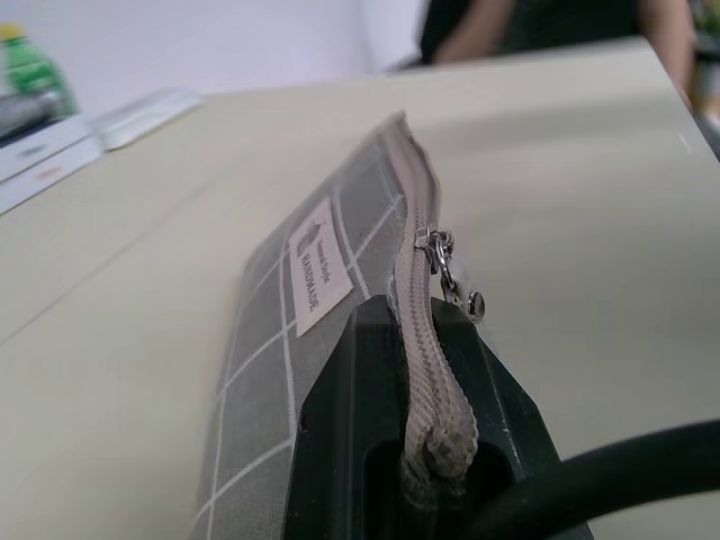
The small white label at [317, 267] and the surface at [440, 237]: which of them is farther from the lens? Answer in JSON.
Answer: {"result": "small white label at [317, 267]"}
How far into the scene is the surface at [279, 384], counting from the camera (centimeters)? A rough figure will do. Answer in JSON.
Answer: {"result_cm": 14}
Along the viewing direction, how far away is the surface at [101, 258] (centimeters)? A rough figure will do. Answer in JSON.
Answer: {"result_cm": 31}
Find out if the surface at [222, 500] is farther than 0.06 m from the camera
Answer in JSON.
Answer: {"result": true}
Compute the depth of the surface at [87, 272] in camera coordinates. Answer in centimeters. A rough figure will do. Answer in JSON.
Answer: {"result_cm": 30}
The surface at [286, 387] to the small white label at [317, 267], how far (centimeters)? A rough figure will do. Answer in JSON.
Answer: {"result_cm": 5}
